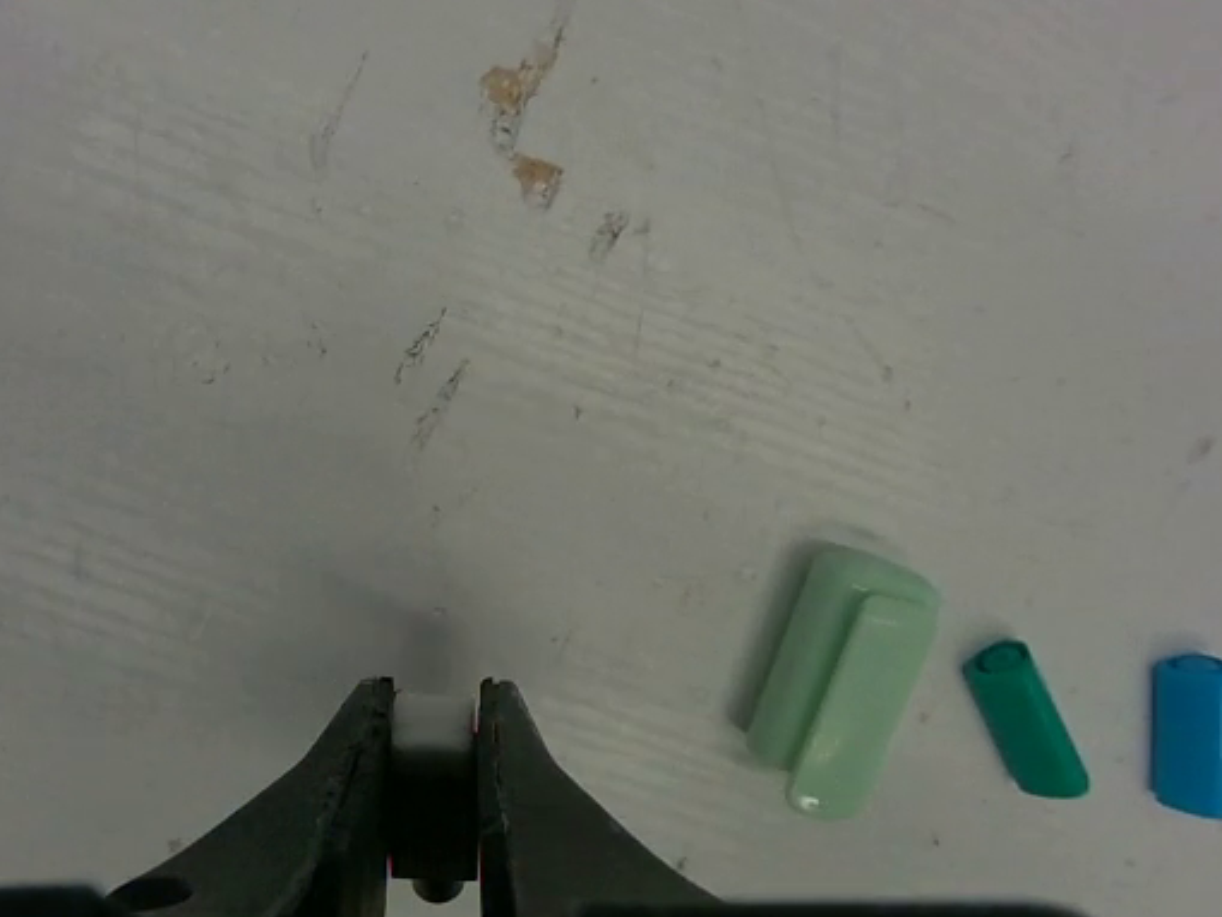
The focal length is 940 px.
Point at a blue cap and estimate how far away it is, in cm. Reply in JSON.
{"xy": [1194, 733], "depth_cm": 17.9}
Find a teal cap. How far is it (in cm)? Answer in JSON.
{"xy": [1026, 718], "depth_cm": 17.3}
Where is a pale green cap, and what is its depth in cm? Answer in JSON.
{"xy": [843, 711], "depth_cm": 16.1}
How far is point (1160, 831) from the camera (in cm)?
19.2
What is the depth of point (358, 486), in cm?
15.7
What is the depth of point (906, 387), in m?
0.164
